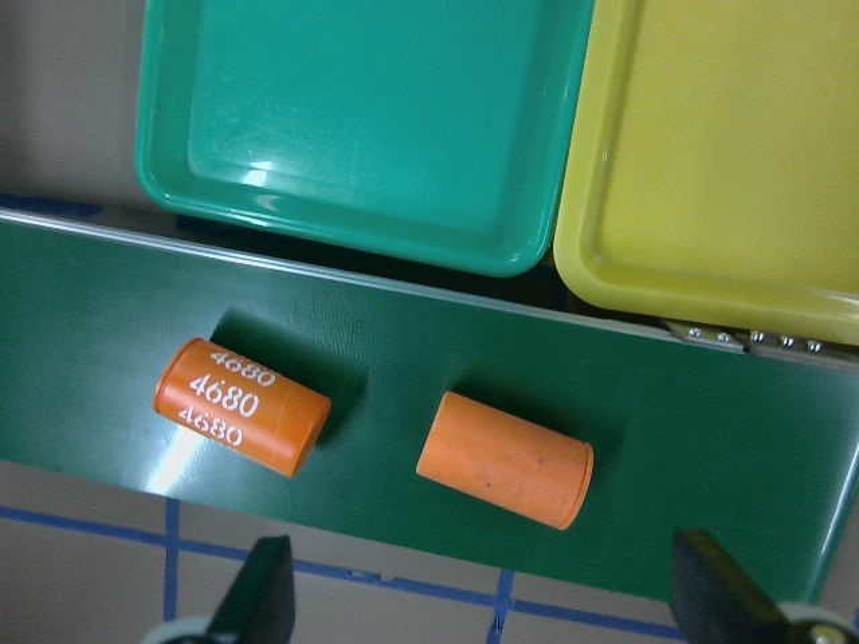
> Lateral shift needed to align the end effector with the green tray near column 397, row 128? I need it in millimeters. No need to be exact.
33 mm to the left
> In the wrist camera's image, what's the vertical gap between the yellow tray near column 712, row 195 and the gripper's pointing direction? I need it in millimeters. No need to be exact.
108 mm up
> Which way, up or down in the wrist camera picture, should the jaws move so they point straight at the green tray near column 397, row 128?
Up
> Which way must you shift to be aligned with the yellow tray near column 712, row 195: left or right?
Right
